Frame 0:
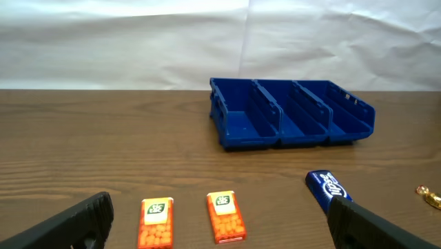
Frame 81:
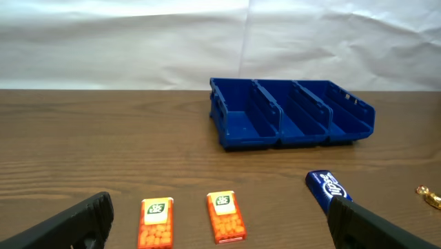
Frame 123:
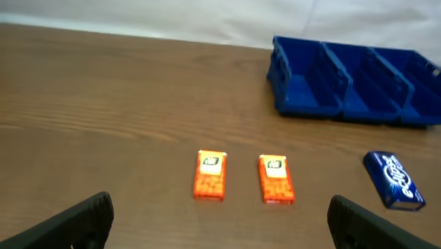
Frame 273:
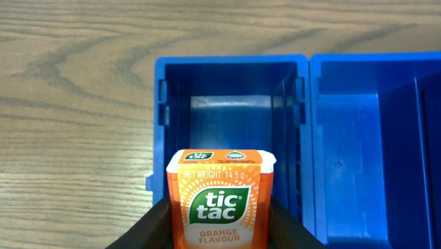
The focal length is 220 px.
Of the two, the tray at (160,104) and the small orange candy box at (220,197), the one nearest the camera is the small orange candy box.
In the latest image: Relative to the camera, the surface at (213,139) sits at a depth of 21.7 cm.
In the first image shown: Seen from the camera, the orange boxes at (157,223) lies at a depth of 25.5 cm.
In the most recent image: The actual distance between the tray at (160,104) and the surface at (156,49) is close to 11.5 cm.
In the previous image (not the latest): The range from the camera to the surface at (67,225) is 7.4 cm.
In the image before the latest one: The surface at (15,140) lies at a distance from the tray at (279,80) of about 40.8 cm.
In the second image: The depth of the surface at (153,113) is 49.1 cm.
